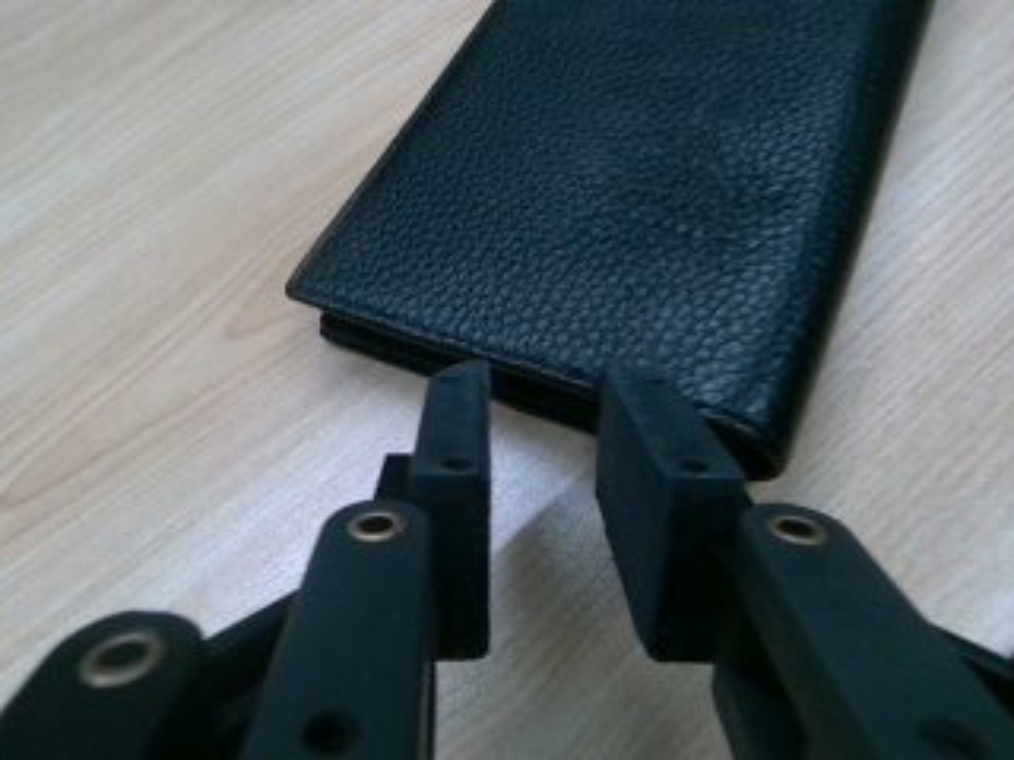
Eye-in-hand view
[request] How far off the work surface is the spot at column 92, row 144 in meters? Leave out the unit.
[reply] 0.000
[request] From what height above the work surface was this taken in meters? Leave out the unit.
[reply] 0.114
